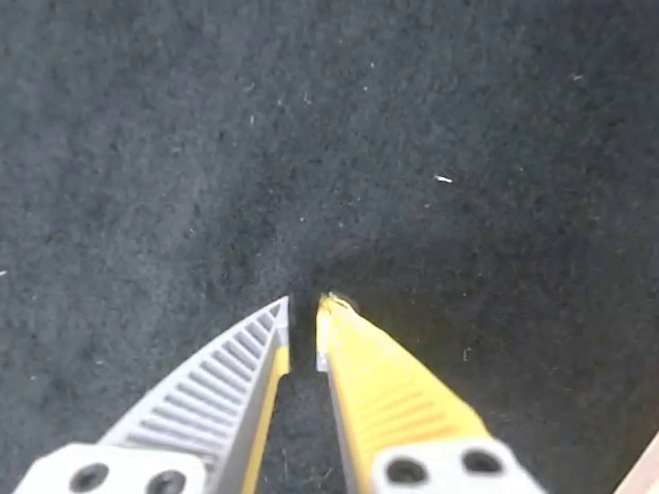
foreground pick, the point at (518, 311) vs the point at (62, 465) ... point at (62, 465)
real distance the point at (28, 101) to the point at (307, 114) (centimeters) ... 6.8
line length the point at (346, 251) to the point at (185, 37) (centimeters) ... 6.5
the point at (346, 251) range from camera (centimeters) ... 12.4
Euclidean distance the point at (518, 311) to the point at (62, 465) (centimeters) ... 11.1
